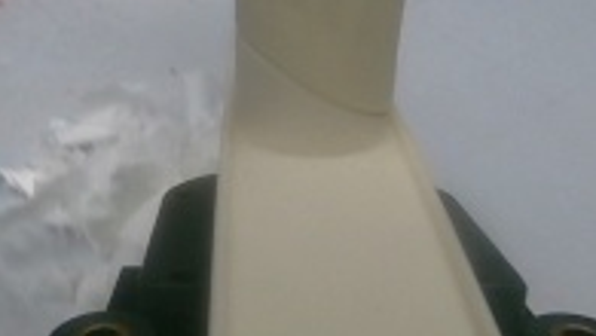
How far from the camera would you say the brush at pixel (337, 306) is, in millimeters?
77 mm

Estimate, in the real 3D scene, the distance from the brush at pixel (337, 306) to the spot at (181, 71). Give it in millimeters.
221 mm

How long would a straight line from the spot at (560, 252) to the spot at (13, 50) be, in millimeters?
234 mm

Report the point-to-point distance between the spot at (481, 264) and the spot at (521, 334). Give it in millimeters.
14 mm

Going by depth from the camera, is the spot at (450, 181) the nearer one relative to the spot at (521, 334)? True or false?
False

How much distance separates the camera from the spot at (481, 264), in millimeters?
88 mm

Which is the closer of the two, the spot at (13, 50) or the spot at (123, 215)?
The spot at (123, 215)

